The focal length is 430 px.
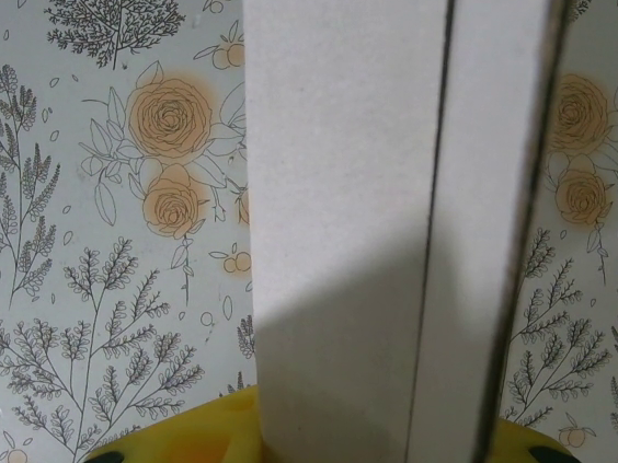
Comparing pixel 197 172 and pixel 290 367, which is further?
pixel 197 172

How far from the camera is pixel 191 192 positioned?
0.20 m

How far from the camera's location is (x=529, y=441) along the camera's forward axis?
6.3 cm

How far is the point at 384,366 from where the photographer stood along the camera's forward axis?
63 millimetres

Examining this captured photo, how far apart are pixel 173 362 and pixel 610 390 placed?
218 mm

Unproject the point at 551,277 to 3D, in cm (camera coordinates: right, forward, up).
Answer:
(12.1, 20.8, -2.3)

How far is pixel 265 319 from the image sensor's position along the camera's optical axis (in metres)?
0.07

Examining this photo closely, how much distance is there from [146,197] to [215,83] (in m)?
0.06

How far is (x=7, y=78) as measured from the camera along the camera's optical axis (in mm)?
200

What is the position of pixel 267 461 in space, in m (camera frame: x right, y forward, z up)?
(-0.007, 0.067, -0.036)

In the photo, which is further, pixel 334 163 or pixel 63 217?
pixel 63 217

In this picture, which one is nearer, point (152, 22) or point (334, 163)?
point (334, 163)

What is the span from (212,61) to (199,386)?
154mm

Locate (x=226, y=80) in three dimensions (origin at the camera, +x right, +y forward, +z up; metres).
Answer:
(-0.039, 0.203, 0.071)

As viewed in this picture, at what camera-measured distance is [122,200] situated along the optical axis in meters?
0.20

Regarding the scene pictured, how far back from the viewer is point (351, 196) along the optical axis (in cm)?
5.9

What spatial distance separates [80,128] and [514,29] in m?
0.20

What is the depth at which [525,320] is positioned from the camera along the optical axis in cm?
20.8

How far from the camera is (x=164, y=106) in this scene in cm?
20.3

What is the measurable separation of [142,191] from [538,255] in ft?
0.64

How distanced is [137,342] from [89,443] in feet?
0.18
